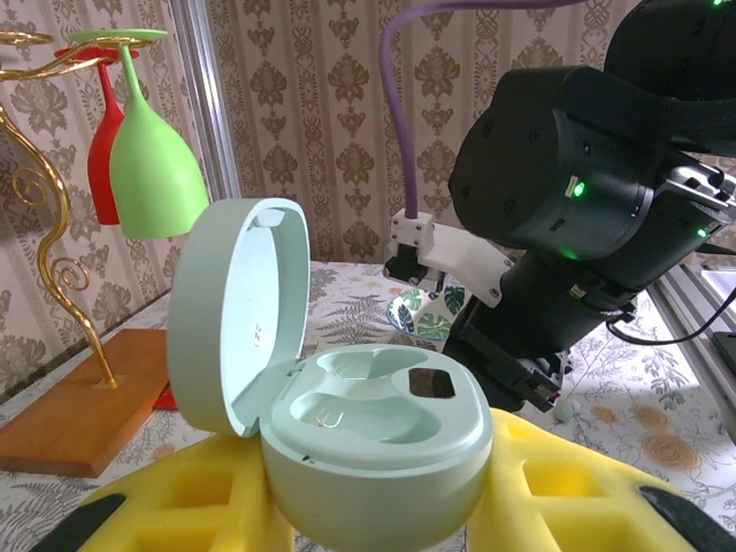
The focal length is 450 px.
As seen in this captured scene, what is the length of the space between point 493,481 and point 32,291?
24.37 inches

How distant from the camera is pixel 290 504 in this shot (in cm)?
7.2

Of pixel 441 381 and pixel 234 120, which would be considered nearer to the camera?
pixel 441 381

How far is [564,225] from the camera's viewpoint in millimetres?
168

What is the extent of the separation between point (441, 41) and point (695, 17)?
522 mm

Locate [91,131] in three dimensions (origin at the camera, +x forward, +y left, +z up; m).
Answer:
(0.588, 0.372, 0.192)

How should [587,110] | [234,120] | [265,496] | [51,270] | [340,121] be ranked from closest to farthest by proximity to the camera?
[265,496] < [587,110] < [51,270] < [340,121] < [234,120]

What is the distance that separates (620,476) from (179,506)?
0.224ft

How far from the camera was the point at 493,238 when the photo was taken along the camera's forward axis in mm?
177

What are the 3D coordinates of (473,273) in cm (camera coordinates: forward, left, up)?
(25.8, -5.8, 0.2)

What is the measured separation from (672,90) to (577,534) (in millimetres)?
202

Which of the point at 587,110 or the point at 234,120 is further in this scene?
the point at 234,120

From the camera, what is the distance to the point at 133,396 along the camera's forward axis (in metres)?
0.453

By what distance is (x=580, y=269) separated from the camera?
0.220 m

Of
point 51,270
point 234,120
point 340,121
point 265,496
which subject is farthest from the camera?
point 234,120

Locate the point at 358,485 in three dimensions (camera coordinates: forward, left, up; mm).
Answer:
(65, 2, -31)

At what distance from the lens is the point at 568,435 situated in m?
0.388

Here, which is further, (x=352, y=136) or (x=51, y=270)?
(x=352, y=136)

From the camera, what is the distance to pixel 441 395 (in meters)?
0.084

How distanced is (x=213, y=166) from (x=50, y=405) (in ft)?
1.610

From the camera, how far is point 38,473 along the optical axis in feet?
1.271

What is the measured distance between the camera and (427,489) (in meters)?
0.066
